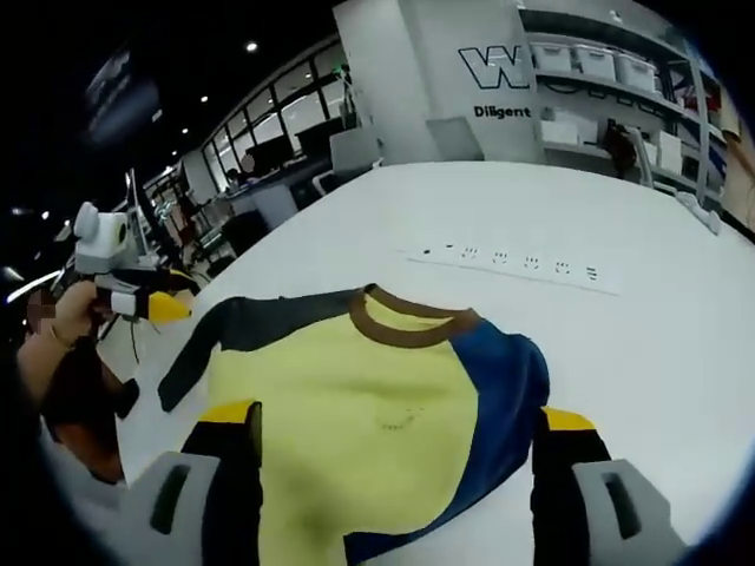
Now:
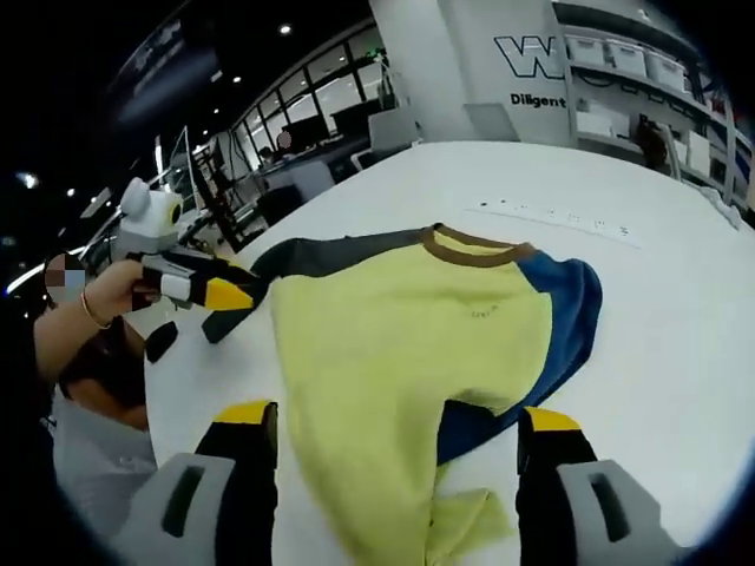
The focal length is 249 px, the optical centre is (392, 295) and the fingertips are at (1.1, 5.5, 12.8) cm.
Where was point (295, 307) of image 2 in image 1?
[228, 386]
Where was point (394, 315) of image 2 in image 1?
[315, 409]
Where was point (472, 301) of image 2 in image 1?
[397, 396]
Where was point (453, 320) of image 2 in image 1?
[374, 423]
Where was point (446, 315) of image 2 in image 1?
[367, 416]
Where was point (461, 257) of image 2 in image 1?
[389, 334]
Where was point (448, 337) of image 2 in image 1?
[364, 444]
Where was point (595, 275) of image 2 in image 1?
[543, 361]
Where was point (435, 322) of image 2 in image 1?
[356, 424]
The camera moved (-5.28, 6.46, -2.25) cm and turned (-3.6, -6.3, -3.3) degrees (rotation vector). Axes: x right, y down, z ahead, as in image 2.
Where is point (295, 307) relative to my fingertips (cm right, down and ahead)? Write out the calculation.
Same point in image 1: (228, 386)
Lens distortion: too large to triangulate
Depth ≈ 27.1 cm
Right of the camera ≈ -11.1 cm
Down from the camera ≈ 1.4 cm
From the fingertips = (right, down, depth) − fingertips = (-11.1, 1.4, 27.1) − (1.1, 5.5, 12.8) = (-12.2, -4.1, 14.3) cm
Between the fingers? no
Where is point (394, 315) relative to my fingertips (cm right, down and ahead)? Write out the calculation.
Same point in image 1: (315, 409)
Lens distortion: too large to triangulate
Depth ≈ 22.7 cm
Right of the camera = (x − centre x) × depth ÷ focal length = (394 − 392) × 22.7 ÷ 249 = 0.2 cm
Down from the camera = (y − centre y) × depth ÷ focal length = (315 − 295) × 22.7 ÷ 249 = 1.8 cm
From the fingertips = (right, down, depth) − fingertips = (0.2, 1.8, 22.7) − (1.1, 5.5, 12.8) = (-0.9, -3.7, 9.9) cm
Between the fingers? no
